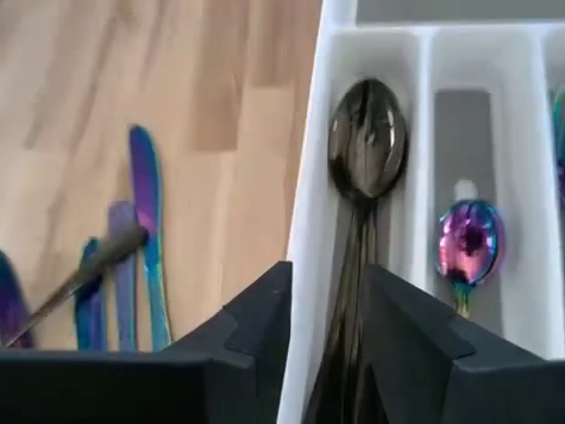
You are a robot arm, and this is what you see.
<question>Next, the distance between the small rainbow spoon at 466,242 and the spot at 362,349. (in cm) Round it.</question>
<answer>8 cm</answer>
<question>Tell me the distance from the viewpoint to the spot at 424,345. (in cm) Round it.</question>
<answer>6 cm</answer>
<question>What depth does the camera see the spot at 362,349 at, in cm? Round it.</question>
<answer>20 cm</answer>
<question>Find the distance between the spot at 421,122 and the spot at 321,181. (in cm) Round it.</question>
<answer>6 cm</answer>
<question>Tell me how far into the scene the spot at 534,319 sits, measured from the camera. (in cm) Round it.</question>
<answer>19 cm</answer>
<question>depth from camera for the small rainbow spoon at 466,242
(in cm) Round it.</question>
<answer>20 cm</answer>
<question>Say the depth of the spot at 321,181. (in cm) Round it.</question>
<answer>22 cm</answer>
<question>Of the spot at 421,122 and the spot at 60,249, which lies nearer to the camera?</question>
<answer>the spot at 421,122</answer>
